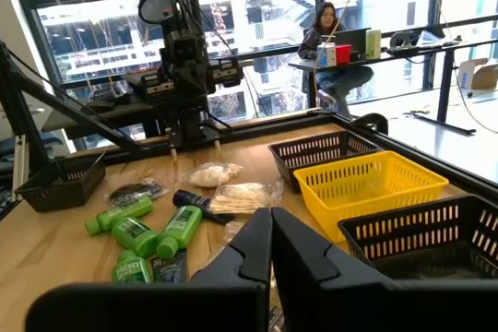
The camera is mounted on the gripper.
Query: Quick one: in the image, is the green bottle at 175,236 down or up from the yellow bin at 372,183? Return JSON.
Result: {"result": "down"}
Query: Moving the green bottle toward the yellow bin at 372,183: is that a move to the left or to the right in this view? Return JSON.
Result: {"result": "right"}
